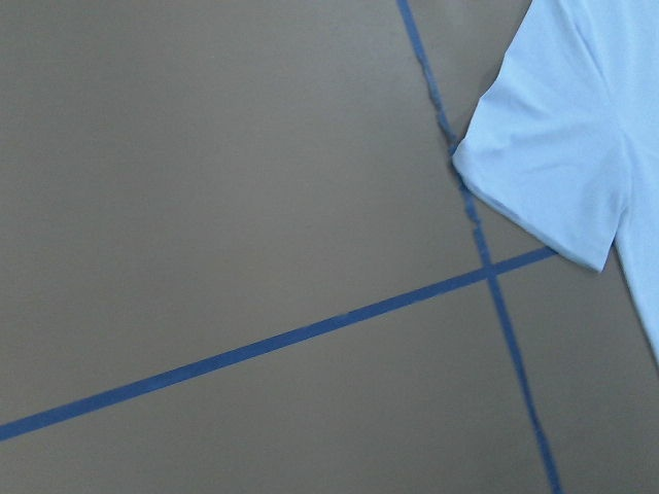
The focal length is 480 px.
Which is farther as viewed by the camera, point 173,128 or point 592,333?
point 592,333

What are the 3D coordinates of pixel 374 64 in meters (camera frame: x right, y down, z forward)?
(0.040, -0.166, 0.429)

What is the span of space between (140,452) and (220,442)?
56mm

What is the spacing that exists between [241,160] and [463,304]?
0.223m

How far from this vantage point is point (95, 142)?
0.368m

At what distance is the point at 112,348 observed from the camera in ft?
1.144

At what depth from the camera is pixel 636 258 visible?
455 millimetres

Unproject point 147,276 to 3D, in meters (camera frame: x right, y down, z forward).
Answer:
(-0.137, 0.020, 0.361)

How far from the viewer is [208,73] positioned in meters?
0.395

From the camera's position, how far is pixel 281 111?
40.4cm

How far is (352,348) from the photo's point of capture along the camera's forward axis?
1.267ft

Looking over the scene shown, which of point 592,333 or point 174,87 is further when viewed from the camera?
point 592,333

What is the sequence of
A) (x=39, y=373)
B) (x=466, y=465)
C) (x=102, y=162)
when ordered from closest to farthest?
(x=39, y=373) < (x=102, y=162) < (x=466, y=465)

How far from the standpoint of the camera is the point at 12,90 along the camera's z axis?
361 millimetres

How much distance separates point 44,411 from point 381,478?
9.93 inches

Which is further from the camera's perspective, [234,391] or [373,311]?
[373,311]

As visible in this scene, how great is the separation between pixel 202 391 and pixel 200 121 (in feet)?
0.695

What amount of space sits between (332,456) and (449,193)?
0.240 metres

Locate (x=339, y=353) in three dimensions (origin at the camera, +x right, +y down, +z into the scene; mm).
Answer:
(7, 83, 383)

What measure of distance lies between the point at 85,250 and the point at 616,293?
0.458 m

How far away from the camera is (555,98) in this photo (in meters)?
0.464

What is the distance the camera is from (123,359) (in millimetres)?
349

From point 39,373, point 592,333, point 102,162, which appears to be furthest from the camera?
point 592,333
